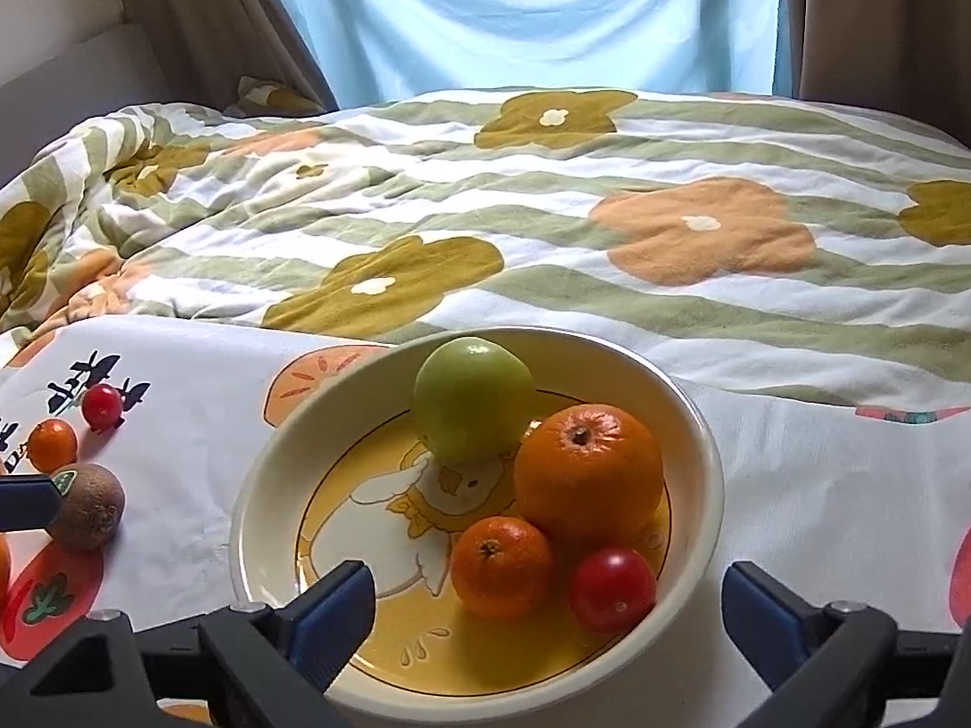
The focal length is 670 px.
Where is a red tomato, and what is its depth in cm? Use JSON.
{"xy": [613, 589], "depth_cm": 21.5}
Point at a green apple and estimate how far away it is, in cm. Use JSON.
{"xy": [474, 399], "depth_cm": 27.2}
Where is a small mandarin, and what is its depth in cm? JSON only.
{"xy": [504, 564], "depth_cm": 22.3}
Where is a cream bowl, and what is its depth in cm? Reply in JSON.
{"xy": [691, 420], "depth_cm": 26.2}
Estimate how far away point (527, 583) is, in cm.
22.2
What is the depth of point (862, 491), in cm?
26.3
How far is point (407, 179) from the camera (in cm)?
103.1
